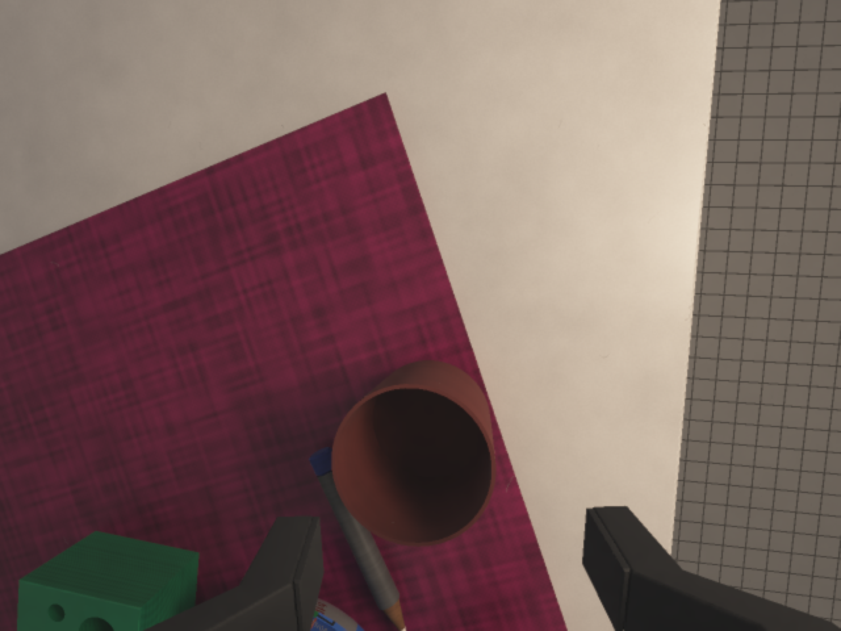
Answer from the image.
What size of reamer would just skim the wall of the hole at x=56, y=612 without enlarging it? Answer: 0.3 inches.
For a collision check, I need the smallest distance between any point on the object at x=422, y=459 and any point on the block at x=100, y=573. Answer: 4.7 inches.
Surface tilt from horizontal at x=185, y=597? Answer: 90°.
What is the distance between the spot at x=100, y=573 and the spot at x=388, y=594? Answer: 5.6 inches.
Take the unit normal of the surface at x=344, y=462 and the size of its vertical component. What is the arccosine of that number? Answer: 89°.
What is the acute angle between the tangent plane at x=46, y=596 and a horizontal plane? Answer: 1°.
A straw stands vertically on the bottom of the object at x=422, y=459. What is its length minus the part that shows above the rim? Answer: 2.2 inches.
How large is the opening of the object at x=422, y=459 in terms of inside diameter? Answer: 2.3 inches.
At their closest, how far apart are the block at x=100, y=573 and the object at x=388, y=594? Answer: 3.4 inches.
